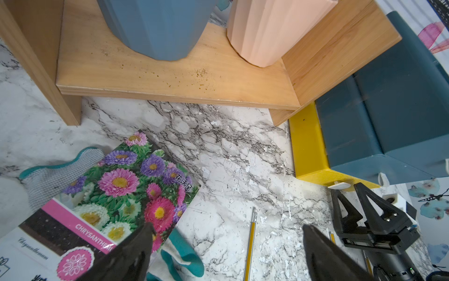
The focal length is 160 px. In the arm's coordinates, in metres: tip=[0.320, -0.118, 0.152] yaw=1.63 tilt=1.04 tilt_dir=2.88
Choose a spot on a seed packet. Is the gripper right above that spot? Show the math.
Seed packet: at (126, 189)
Where the gripper would land: (178, 232)
Gap right in the picture ≈ -0.066 m
Gap up in the picture ≈ 0.040 m
Picture right, in the arm's axes = (cos(yaw), sin(yaw)) = (cos(1.63), sin(1.63)) = (-0.059, 0.998)
Picture up, in the arm's axes = (-sin(yaw), cos(yaw)) = (-0.998, -0.059)
Move = gap right × picture right + gap up × picture up = -0.066 × (-0.059, 0.998) + 0.040 × (-0.998, -0.059) = (-0.036, -0.068) m
New position = tip + move = (0.320, -0.118) + (-0.036, -0.068) = (0.284, -0.186) m
Distance to move = √((-0.036)² + (-0.068)²) = 0.077 m
Lined up (within 0.02 m)? 0.077 ≥ 0.02, so no
